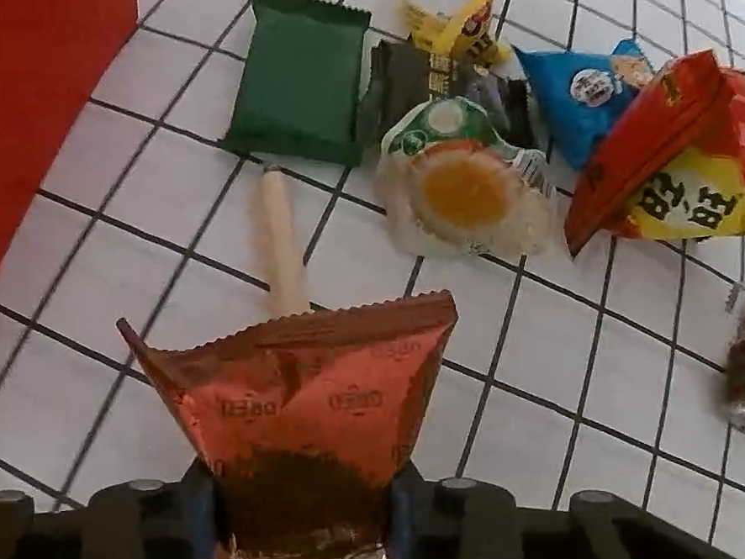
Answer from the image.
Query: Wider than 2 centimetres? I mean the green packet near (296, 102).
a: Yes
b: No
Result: a
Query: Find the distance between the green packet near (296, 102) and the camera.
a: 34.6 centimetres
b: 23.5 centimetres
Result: b
